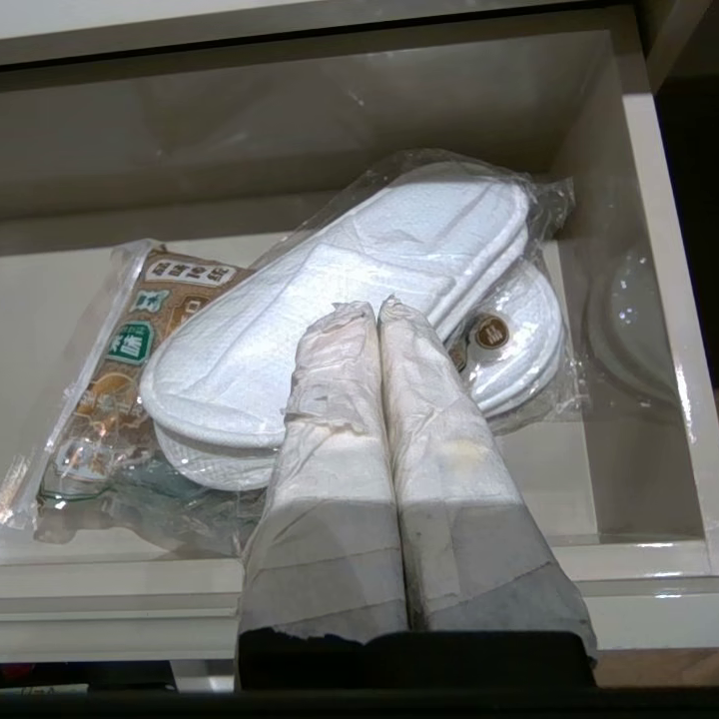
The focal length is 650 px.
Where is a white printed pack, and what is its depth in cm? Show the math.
Location: (429, 241)
Edge pixels: (164, 453), (508, 174)
Apparent size = √((508 - 164)² + (453 - 174)²) = 443 px
Physical size ≈ 25.6 cm
Depth = focal length · physical size / apparent size = 650 · 25.6 / 443 = 37.6 cm
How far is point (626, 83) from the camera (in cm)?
31.7
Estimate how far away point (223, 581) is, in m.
0.292
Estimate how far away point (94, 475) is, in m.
0.401
